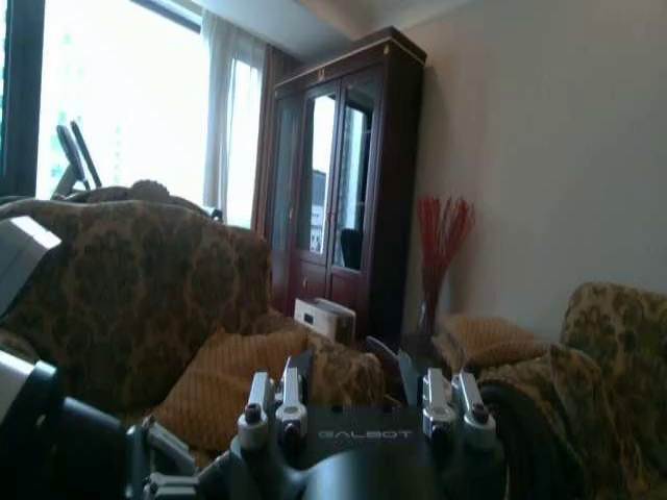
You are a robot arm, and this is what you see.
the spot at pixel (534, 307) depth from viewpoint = 6.1 feet
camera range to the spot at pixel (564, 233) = 5.8 feet
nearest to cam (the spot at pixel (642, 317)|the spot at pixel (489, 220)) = The spot at pixel (642, 317)
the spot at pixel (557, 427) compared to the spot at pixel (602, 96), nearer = The spot at pixel (557, 427)
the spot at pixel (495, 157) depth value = 6.8 feet
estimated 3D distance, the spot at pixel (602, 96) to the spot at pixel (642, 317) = 2.9 feet
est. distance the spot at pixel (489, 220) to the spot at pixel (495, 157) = 0.9 feet
